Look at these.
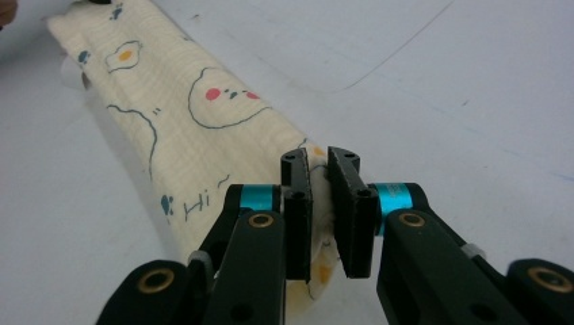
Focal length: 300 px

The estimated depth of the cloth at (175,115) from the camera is 0.181 metres.
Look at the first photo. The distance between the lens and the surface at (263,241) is 0.061 metres.
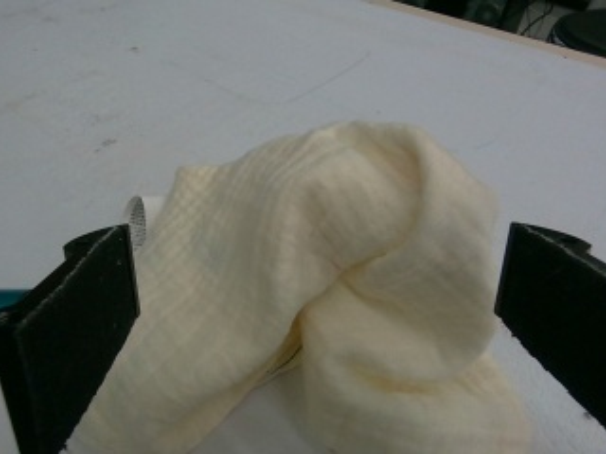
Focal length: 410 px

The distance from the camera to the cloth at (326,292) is 0.136 metres.
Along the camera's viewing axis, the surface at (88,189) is 0.226 metres out.
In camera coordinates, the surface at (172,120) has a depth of 0.278 metres.
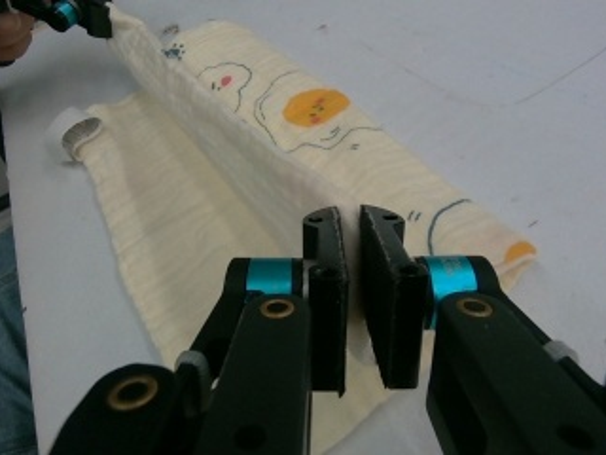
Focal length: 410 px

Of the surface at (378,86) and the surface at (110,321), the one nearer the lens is the surface at (110,321).
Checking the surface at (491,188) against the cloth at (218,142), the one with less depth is the surface at (491,188).
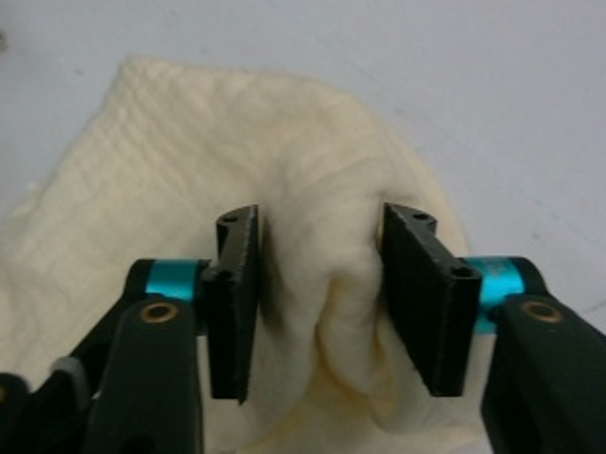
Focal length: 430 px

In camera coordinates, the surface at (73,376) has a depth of 0.059 metres.
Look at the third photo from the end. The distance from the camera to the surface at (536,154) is 0.269 metres.
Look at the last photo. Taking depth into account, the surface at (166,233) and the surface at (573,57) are 0.187 metres apart.
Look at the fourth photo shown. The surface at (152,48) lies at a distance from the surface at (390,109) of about 0.131 metres.
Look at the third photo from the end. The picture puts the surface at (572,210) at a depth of 0.233 metres.
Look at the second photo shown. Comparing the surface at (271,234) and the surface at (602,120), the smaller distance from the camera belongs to the surface at (271,234).
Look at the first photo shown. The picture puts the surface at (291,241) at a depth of 0.077 metres.
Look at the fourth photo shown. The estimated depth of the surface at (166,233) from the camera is 0.159 metres.
